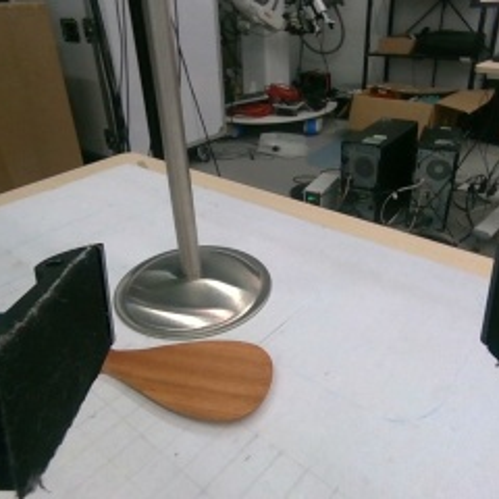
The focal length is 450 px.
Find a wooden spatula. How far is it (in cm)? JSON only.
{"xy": [204, 379], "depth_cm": 31.7}
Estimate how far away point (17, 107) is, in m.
1.862
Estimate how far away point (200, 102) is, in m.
2.729
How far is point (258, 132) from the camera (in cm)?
311.0
